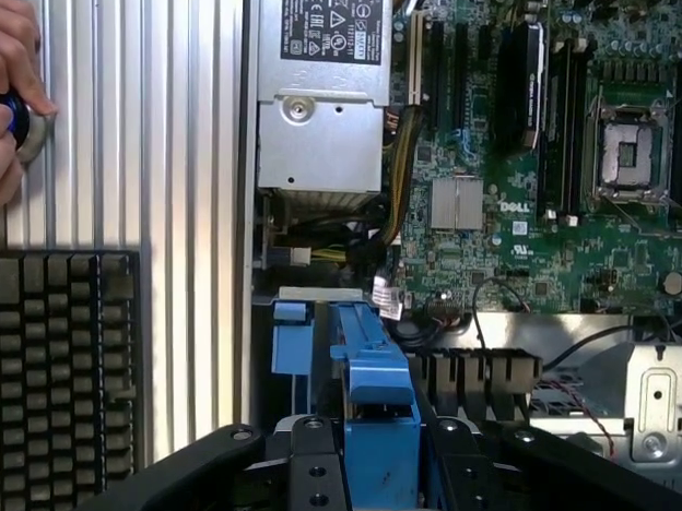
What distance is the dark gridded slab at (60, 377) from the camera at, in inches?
13.5 inches, roughly.
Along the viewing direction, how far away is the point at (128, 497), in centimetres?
It's roughly 7.7 centimetres from the lens.
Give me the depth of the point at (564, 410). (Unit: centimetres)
It's 32.0 centimetres away.
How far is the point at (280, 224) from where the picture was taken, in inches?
Close to 10.2 inches.
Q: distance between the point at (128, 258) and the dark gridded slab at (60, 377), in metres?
About 0.110 metres apart.
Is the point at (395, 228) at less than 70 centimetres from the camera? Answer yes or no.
Yes.
